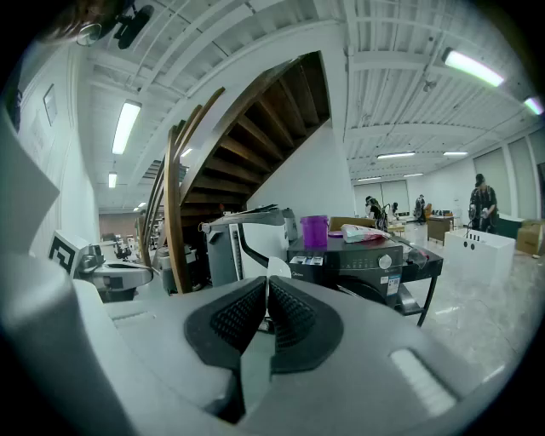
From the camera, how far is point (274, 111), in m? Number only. 1.25
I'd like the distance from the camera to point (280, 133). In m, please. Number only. 1.52
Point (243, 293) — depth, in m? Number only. 0.08
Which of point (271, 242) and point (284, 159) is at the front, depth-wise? point (271, 242)
